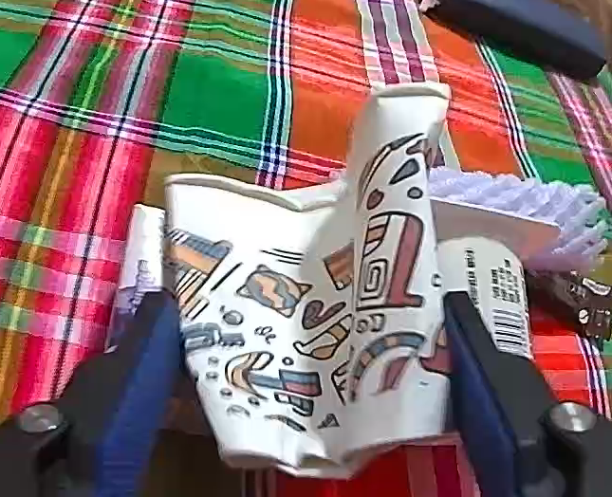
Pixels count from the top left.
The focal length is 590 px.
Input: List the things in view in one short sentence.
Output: A crushed white paper cup with colourful drawings, a lavender bristled brush, a white item with a barcode, a dark object at the top right and a plaid cloth are in view, along with the gripper's blue and black fingers.
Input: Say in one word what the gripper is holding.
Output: Cup
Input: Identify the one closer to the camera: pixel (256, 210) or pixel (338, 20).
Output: pixel (256, 210)
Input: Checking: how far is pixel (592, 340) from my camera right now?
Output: 22.1cm
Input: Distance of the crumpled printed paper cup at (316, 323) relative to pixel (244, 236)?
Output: 2.8cm
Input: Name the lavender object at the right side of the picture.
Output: It is a brush with lavender bristles.
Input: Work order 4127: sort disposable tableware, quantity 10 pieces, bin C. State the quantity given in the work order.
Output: 10 pieces
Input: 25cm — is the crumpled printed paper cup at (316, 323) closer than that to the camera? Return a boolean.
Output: true
